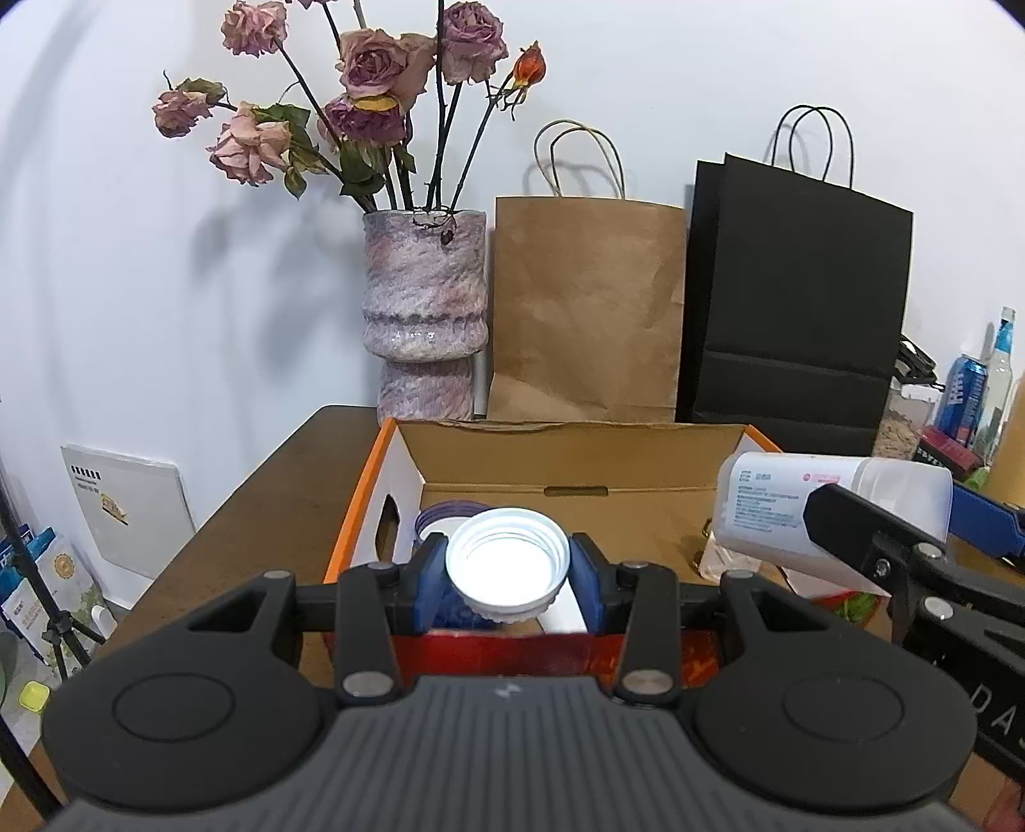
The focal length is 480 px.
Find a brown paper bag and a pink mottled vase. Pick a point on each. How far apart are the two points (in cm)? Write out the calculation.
Brown paper bag: at (589, 276), depth ≈ 47.0 cm
Pink mottled vase: at (425, 304), depth ≈ 42.9 cm
Gap in the image plane ≈ 16.5 cm
Depth gap = 47.0 − 42.9 = 4.1 cm
Total distance = √(gap in the image plane² + depth gap²) = √(16.5² + 4.1²) = 17.0 cm
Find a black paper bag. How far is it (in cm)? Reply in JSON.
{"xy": [799, 264], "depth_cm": 39.7}
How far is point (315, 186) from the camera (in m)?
0.51
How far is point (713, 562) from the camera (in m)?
0.31
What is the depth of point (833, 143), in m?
0.42
